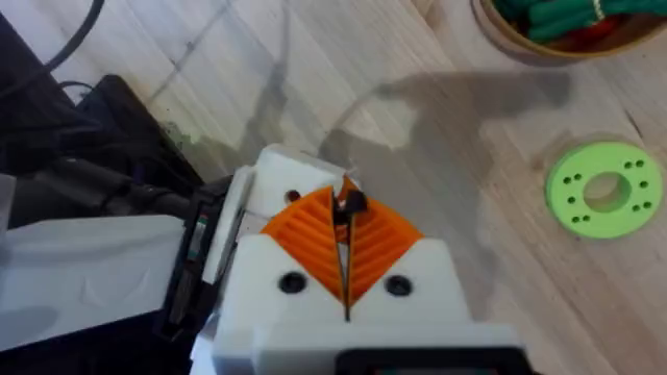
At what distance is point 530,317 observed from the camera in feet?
1.290

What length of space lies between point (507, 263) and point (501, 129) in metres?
0.135

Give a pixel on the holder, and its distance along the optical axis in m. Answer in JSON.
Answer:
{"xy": [273, 172], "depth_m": 0.224}

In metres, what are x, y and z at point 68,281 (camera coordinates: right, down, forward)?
(-0.131, 0.049, 0.184)

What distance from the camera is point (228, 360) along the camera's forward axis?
104 mm

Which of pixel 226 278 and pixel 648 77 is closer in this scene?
pixel 226 278

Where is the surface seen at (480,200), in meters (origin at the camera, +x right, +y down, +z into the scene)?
(0.140, 0.019, 0.375)

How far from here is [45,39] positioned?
16.90 inches

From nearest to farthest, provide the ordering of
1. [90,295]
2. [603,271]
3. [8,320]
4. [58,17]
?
[8,320]
[90,295]
[603,271]
[58,17]

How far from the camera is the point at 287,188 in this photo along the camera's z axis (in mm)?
224

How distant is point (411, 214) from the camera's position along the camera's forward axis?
1.287ft

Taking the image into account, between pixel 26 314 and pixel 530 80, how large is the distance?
0.389m

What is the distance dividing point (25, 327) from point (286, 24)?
31.2 centimetres

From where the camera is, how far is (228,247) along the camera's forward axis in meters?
0.225

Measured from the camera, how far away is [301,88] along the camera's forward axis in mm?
385

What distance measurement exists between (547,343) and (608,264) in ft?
0.337

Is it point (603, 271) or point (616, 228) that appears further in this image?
point (603, 271)

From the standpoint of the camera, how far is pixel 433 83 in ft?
1.179

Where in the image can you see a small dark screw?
(352, 202)
